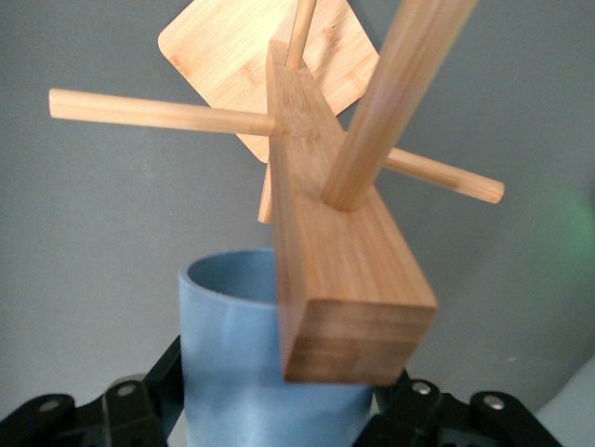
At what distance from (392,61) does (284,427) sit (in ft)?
0.327

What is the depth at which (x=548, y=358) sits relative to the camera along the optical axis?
66.7 cm

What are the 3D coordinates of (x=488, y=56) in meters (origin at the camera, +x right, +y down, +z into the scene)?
(0.193, -0.173, 0.366)

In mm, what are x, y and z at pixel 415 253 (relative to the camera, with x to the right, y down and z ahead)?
(161, 40, 502)

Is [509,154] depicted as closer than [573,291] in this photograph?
Yes

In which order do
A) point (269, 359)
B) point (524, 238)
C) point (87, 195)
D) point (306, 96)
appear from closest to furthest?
point (269, 359), point (306, 96), point (87, 195), point (524, 238)

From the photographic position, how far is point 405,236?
48.4cm

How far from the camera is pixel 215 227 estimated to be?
1.484 feet

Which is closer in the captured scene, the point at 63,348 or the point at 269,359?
the point at 269,359

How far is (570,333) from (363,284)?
0.752m

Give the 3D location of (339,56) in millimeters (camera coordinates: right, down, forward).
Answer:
(38, -162, 344)

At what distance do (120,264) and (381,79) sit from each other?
0.483 meters

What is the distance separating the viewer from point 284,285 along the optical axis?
8.7cm

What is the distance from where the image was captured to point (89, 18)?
320mm

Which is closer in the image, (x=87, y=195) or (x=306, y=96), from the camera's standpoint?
(x=306, y=96)

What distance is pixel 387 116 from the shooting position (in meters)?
0.072

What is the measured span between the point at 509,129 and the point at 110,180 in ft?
1.512

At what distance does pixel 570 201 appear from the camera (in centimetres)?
47.5

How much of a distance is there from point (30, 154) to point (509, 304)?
0.689 metres

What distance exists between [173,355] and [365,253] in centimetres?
9.5

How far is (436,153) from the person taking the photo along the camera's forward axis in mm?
421

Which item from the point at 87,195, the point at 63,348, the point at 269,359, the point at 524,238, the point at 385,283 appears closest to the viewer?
the point at 385,283

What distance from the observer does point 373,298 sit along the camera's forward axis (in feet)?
0.214
